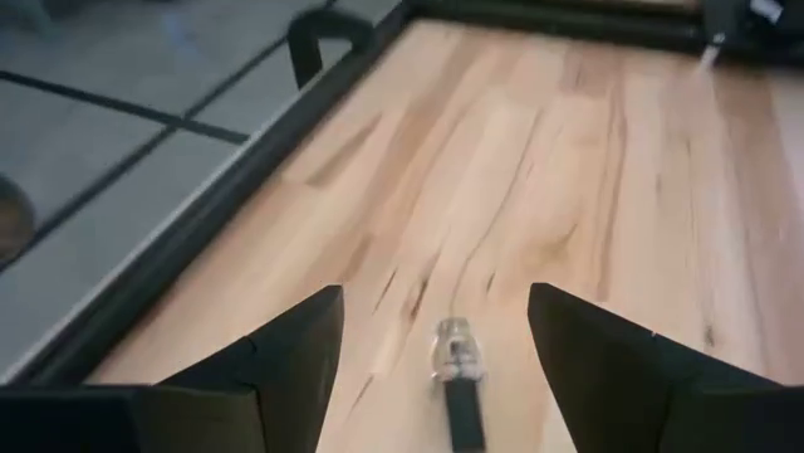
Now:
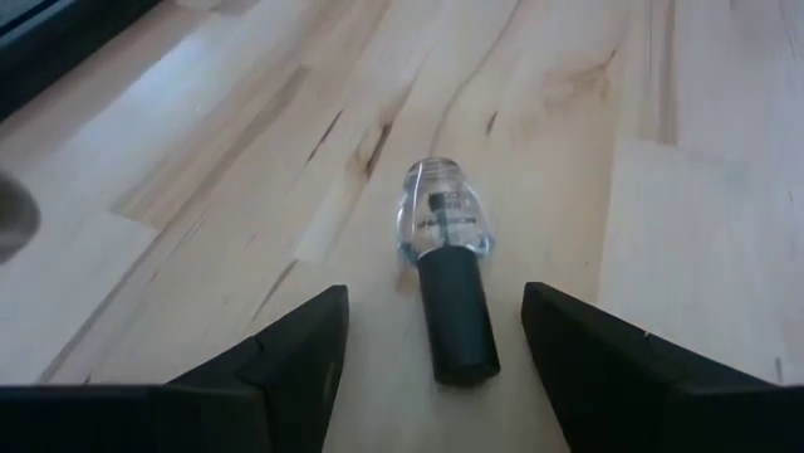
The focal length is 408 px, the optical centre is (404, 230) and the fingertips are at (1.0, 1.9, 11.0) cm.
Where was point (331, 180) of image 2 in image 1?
[391, 321]
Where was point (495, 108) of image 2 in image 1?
[493, 271]
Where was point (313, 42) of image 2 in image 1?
[374, 214]
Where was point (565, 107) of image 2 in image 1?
[537, 272]
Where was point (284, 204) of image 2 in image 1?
[364, 337]
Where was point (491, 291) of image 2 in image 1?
[485, 403]
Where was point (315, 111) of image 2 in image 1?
[379, 269]
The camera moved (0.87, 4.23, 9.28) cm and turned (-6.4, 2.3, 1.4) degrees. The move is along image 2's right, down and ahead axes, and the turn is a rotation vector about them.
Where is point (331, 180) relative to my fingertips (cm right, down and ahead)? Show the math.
In image 1: (391, 321)
Lens distortion: small
Corrected for the turn = (391, 321) rotated by (6.4, -2.3, -1.4) degrees = (377, 275)
Disparity in y = 275 - 180 = 95 px
Pixels from centre = 275 - 230 = 45 px
Depth = (focal length · move down - pixels from centre · move ahead) / disparity = (408 · 4.23 - 45 · 9.28) / 95 = (1725.84 - 417.6) / 95 = 1308.24 / 95 = 13.8 cm
Right of the camera = (x - centre x) · depth / focal length = (331 - 404) · 13.8 / 408 = -2.5 cm
Down from the camera = (y - centre y) · depth / focal length = (180 - 230) · 13.8 / 408 = -1.7 cm
From the fingertips = (right, down, depth) - fingertips = (-2.5, -1.7, 13.8) - (1.0, 1.9, 11.0) = (-3.5, -3.6, 2.8) cm
Between the fingers? no
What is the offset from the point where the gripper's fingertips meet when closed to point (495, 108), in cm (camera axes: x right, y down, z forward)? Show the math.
In image 1: (493, 271)
Lens distortion: small
Corrected for the turn = (493, 271) rotated by (6.4, -2.3, -1.4) degrees = (476, 223)
Disparity in y = 223 - 108 = 115 px
Pixels from centre = 223 - 230 = -7 px
Depth = (focal length · move down - pixels from centre · move ahead) / disparity = (408 · 4.23 - (-7) · 9.28) / 115 = (1725.84 - (-64.96)) / 115 = 1790.8 / 115 = 15.6 cm
Right of the camera = (x - centre x) · depth / focal length = (495 - 404) · 15.6 / 408 = 3.5 cm
Down from the camera = (y - centre y) · depth / focal length = (108 - 230) · 15.6 / 408 = -4.7 cm
From the fingertips = (right, down, depth) - fingertips = (3.5, -4.7, 15.6) - (1.0, 1.9, 11.0) = (2.5, -6.6, 4.6) cm
Between the fingers? no
